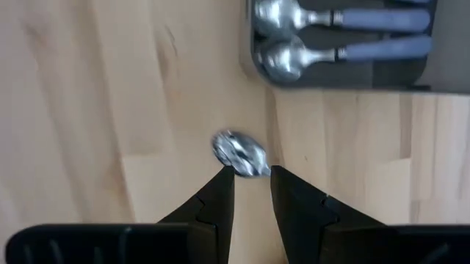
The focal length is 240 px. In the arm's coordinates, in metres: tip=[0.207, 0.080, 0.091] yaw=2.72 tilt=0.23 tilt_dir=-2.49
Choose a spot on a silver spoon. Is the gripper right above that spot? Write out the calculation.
Silver spoon: at (237, 149)
Where the gripper would land: (232, 136)
Error right in the image ≈ 0.004 m
Error up in the image ≈ -0.012 m
Image right, in the arm's axes = (cos(yaw), sin(yaw)) = (cos(2.72), sin(2.72)) = (-0.912, 0.409)
Image up, in the arm's axes = (-sin(yaw), cos(yaw)) = (-0.409, -0.912)
Move = error right × image right + error up × image up = 0.004 × (-0.912, 0.409) + (-0.012) × (-0.409, -0.912) = (0.001, 0.013) m
New position = tip + move = (0.207, 0.080) + (0.001, 0.013) = (0.208, 0.093) m
Length of the move = √(0.001² + 0.013²) = 0.013 m
Lined up (within 0.02 m)? 0.013 < 0.02, so yes
